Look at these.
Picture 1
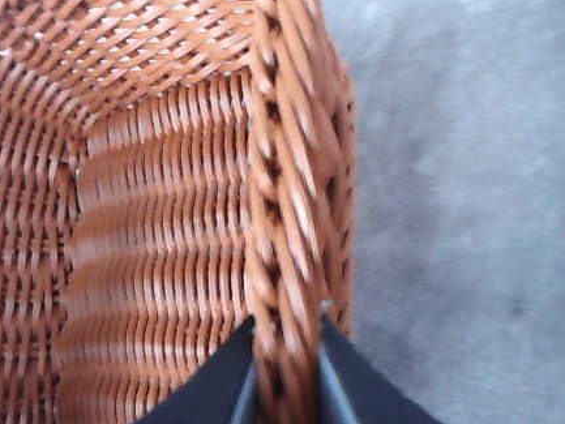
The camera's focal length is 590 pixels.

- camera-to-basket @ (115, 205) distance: 25.2 cm
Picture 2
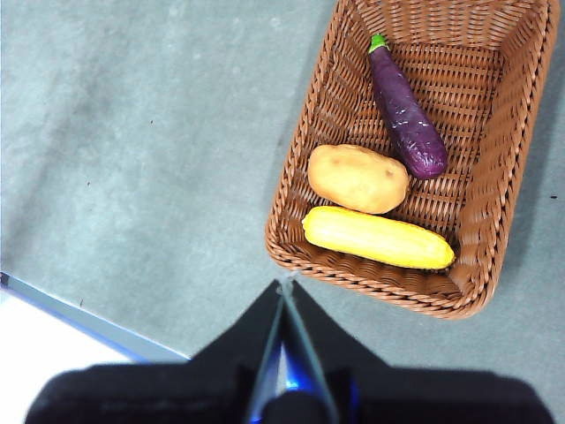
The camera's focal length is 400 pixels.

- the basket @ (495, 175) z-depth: 32.0 cm
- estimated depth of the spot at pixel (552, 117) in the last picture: 36.3 cm
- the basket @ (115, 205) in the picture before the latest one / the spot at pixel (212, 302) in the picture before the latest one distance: 7.7 cm
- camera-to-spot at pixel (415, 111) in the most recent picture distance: 35.4 cm
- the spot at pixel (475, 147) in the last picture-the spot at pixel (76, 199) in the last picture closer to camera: the spot at pixel (475, 147) in the last picture
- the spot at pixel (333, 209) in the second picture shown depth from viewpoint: 35.9 cm
